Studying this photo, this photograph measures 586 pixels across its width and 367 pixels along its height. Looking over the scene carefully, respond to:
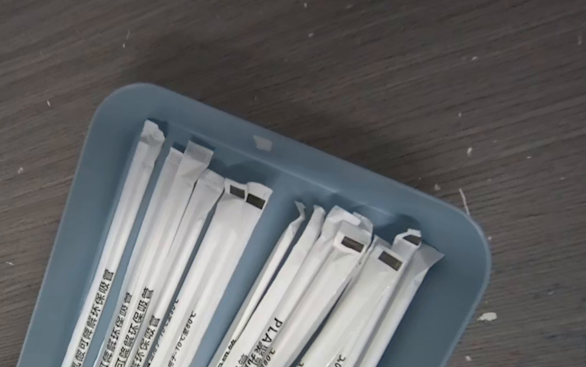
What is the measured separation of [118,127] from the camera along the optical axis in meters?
0.17

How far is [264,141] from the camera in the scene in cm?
16.5

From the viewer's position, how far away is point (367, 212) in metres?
0.20

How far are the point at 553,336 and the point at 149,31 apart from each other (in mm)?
258

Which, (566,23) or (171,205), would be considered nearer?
(171,205)

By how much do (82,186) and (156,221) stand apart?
43 millimetres

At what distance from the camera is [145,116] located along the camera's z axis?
0.18 m

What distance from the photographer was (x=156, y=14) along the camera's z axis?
0.20 m

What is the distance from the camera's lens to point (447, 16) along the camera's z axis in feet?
0.68

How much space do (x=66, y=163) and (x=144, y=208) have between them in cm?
6.1

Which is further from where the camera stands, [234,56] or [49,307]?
[234,56]

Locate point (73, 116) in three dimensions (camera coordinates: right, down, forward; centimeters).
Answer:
(-12.9, -3.8, 19.4)

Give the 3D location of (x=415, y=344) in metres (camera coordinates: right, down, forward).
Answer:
(0.058, 0.075, 0.192)

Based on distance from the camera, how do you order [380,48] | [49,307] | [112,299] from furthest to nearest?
1. [380,48]
2. [112,299]
3. [49,307]

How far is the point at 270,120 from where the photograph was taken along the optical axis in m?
0.20

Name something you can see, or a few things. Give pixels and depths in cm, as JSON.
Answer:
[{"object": "part-filled storage box", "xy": [416, 354], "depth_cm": 18.9}]

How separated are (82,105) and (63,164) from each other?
3.5cm

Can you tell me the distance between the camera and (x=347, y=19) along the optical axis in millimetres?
205
